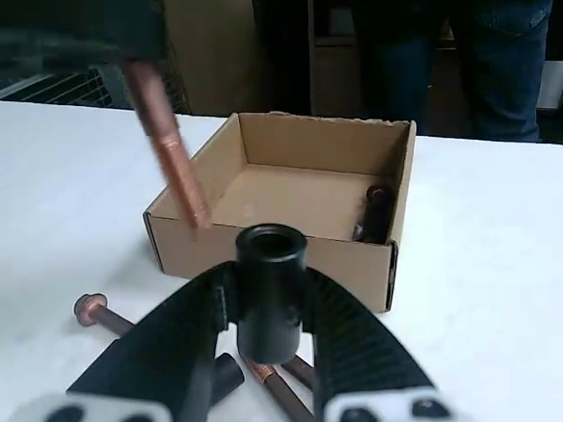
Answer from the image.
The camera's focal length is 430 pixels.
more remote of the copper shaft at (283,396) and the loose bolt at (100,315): The loose bolt
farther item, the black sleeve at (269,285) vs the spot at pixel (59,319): The spot at pixel (59,319)
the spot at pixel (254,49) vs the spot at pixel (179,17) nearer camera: The spot at pixel (179,17)
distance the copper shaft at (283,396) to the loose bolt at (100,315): 11.8 cm
